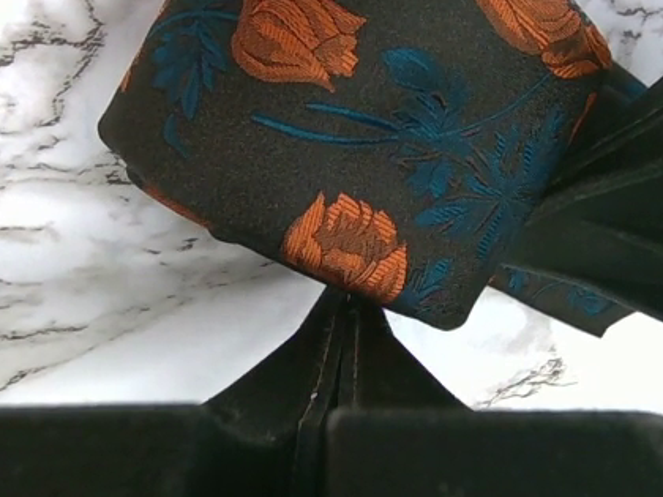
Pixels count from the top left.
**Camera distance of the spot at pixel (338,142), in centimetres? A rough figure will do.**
10

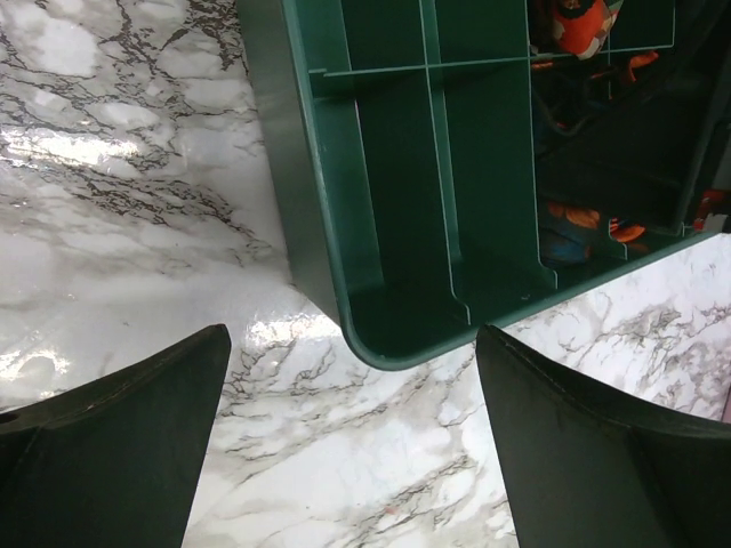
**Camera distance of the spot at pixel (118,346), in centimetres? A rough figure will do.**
21

